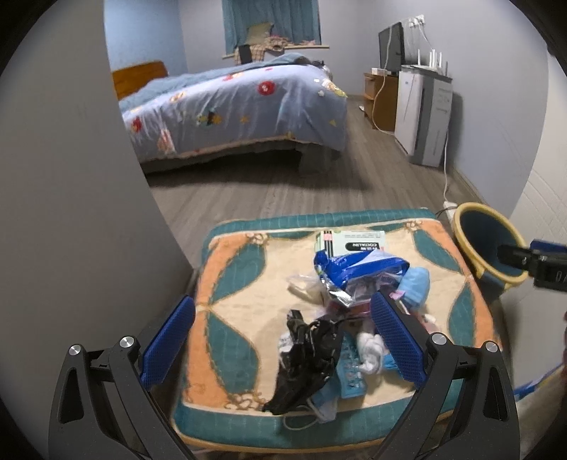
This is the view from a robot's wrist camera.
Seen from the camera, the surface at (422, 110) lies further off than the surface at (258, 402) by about 67.0 cm.
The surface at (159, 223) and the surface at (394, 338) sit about 48.7 cm from each other.
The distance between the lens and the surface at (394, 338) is 7.9 cm.
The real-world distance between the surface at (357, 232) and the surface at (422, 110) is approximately 105.2 cm.
